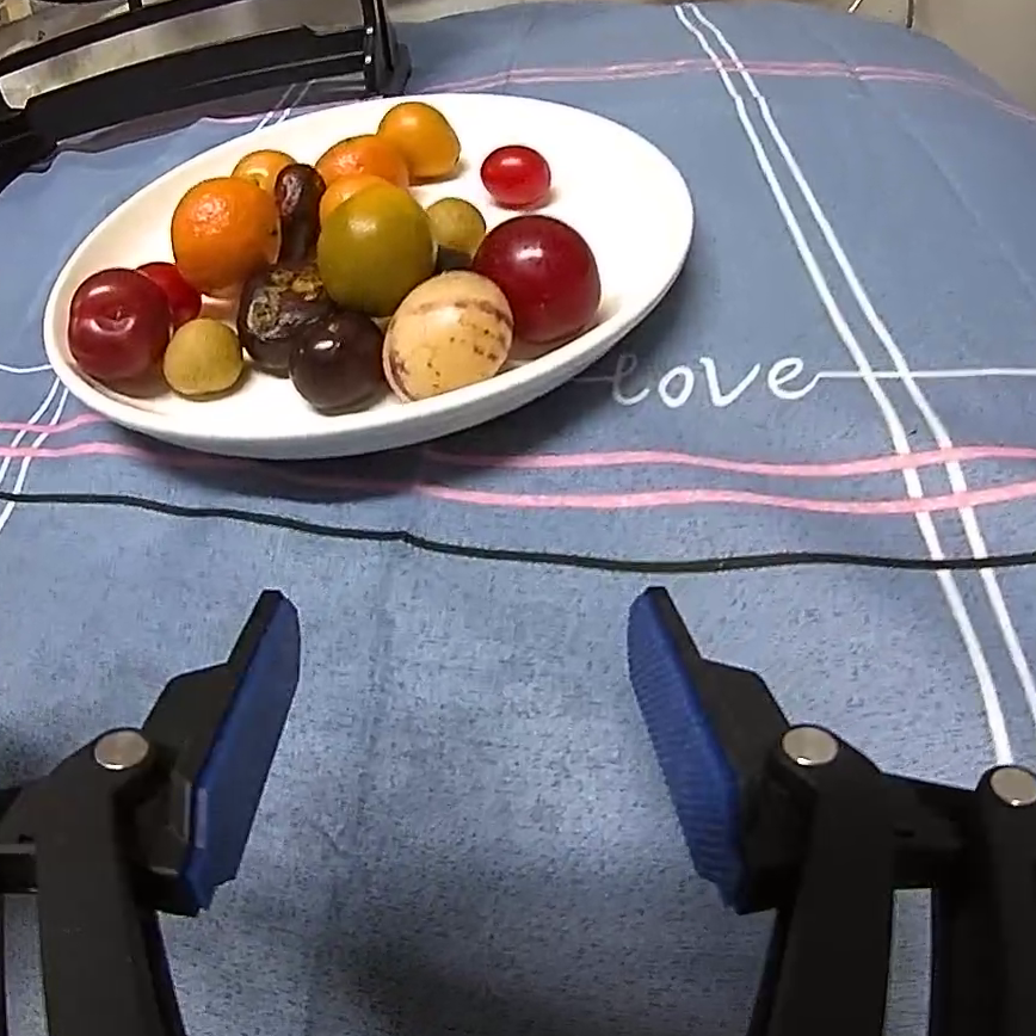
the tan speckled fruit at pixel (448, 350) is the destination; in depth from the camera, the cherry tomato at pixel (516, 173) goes closer
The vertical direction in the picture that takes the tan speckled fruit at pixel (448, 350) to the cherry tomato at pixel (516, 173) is up.
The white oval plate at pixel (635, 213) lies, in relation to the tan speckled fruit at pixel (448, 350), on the right side of it in the image.
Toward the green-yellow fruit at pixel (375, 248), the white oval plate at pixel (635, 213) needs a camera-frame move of 9 centimeters left, 3 centimeters down and 6 centimeters back.
